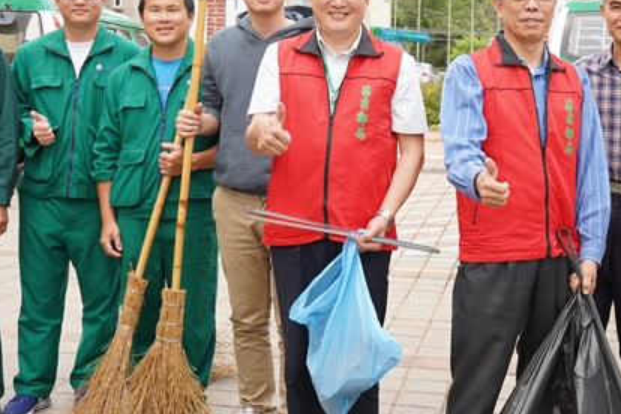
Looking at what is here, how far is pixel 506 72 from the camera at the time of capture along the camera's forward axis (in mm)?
3338

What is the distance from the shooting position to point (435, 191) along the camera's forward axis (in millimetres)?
13058

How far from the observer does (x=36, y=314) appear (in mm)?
4596

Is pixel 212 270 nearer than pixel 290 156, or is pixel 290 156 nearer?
pixel 290 156

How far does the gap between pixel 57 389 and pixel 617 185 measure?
2697 millimetres

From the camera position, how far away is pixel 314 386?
3.48 meters

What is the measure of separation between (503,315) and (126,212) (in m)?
1.76

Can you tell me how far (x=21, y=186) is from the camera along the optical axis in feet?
15.1

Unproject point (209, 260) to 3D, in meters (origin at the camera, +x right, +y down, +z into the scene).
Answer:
(-0.41, 0.21, 4.49)

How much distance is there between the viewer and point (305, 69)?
3.48m

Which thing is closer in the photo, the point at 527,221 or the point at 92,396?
the point at 527,221

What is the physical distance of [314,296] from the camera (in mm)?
3416

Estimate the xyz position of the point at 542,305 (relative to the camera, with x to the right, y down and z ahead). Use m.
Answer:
(0.72, 0.30, 3.38)

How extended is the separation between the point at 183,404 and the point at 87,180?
1010mm

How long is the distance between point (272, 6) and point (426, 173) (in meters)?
11.3

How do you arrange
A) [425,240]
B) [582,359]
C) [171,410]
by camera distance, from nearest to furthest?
[582,359], [171,410], [425,240]

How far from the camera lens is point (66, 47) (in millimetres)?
4585

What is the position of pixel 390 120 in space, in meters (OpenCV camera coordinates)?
(0.26, -0.28, 3.51)

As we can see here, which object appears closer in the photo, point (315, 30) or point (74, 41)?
point (315, 30)

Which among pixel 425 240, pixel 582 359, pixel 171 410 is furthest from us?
pixel 425 240

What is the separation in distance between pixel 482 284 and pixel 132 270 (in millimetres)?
1632

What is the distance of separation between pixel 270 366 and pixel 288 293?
0.80 meters

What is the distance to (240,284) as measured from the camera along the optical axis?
4.14m
